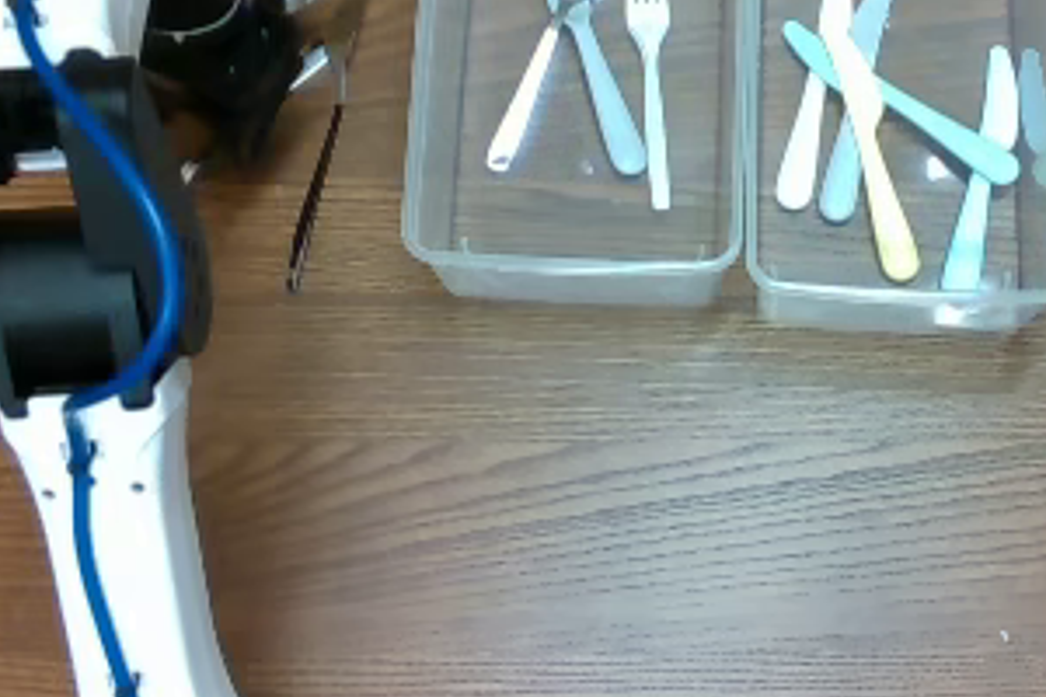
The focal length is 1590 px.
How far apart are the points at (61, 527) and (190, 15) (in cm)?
29.2
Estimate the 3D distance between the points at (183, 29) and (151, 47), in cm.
2.5
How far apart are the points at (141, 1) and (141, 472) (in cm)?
19.0
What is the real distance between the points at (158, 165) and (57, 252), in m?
0.051
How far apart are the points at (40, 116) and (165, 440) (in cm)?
13.7
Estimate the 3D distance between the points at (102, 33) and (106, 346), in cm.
11.7
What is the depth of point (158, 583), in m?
0.637
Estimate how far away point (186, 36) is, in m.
0.817
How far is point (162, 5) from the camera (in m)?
0.798
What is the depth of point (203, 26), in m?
0.817
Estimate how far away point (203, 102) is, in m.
0.836
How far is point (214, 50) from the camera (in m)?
0.834
